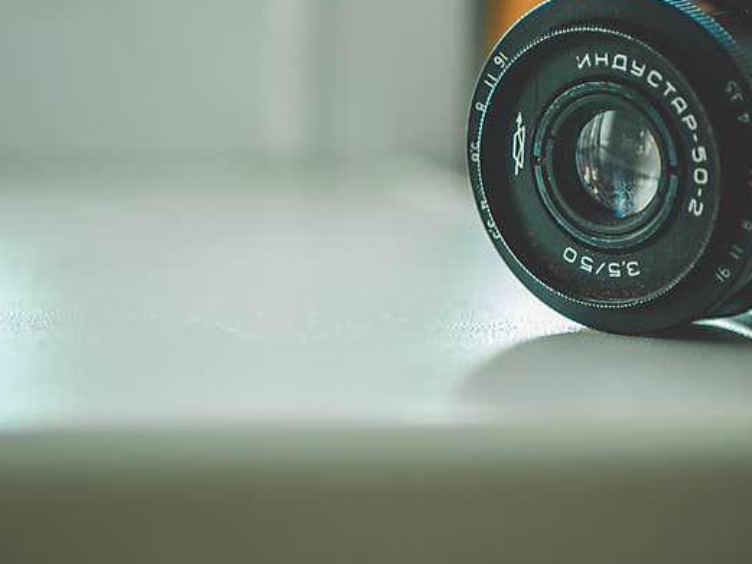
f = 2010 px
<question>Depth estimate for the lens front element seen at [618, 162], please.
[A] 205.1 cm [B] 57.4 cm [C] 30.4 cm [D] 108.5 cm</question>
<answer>[C] 30.4 cm</answer>
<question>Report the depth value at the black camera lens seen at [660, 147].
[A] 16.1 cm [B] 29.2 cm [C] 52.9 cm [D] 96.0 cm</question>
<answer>[B] 29.2 cm</answer>
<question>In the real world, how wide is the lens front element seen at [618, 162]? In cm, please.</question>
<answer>1.6 cm</answer>
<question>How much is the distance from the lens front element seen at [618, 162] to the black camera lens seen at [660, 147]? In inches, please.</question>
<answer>0.5 in</answer>
